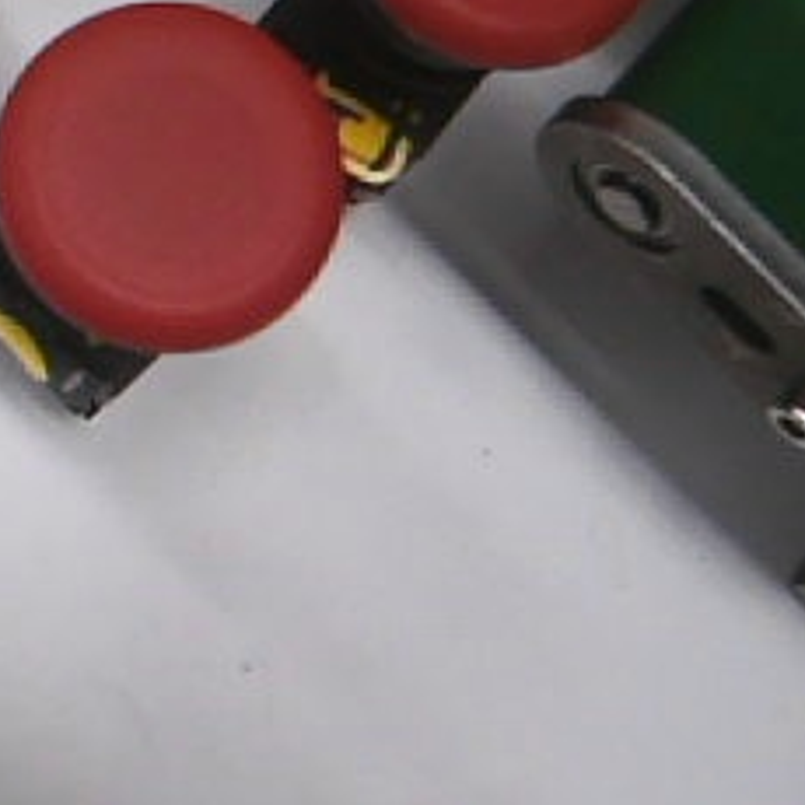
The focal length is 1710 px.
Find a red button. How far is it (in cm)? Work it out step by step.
Position in the image: (169, 190)
Edges: (168, 5), (168, 351)
Span in pixels = 351 - 5 = 346 px
Actual span: about 3.8 cm
Distance = focal length * actual span / span in pixels = 1710 * 3.8 / 346 = 18.8 cm
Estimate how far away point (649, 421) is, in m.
0.270
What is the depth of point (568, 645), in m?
0.263
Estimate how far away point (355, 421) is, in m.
0.261
